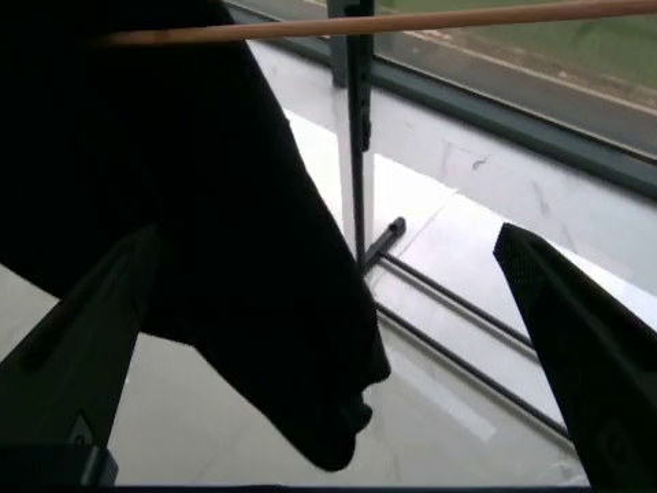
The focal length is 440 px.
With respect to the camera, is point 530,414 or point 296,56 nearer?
point 530,414

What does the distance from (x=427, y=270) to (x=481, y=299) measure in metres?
0.14

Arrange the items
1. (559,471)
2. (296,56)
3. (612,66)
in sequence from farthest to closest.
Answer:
(296,56)
(612,66)
(559,471)

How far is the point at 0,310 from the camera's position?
1.15 m

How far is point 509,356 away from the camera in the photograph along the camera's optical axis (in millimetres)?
1032

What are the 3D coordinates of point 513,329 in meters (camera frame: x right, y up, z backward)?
(0.424, -0.189, -1.051)

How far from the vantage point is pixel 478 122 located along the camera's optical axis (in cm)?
138.5

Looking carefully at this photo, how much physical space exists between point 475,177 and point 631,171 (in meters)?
0.38

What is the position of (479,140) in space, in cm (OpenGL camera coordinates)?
(45.7, 32.3, -138.0)

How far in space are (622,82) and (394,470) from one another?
1.09m

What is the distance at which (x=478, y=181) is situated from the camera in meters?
1.30

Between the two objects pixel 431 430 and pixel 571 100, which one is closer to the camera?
pixel 431 430

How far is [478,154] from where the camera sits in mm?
1353

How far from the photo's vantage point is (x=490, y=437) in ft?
3.15

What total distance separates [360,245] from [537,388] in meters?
0.51

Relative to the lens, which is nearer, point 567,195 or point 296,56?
point 567,195

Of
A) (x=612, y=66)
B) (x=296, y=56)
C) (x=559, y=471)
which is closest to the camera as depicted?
(x=559, y=471)

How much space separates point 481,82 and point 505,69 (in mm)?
85

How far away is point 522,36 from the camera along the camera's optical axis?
1261 mm

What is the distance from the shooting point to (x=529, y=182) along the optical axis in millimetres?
1277

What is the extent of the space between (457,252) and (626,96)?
0.58 meters

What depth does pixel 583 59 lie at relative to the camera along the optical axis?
1.20 meters

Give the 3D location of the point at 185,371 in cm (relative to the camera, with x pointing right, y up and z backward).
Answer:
(-34.9, -30.6, -106.0)
